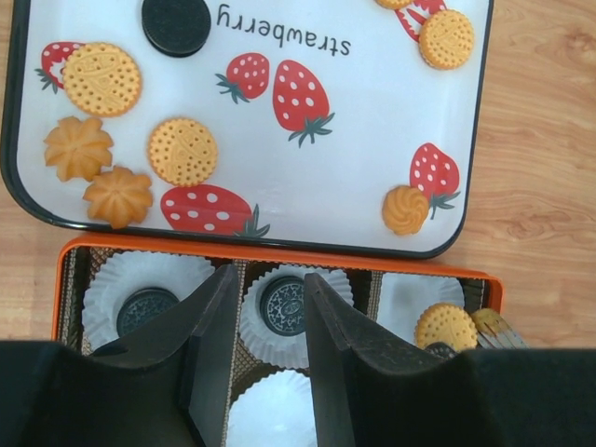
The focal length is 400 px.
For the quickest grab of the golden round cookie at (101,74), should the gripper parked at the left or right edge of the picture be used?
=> left
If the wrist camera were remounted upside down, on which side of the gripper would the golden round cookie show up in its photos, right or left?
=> right
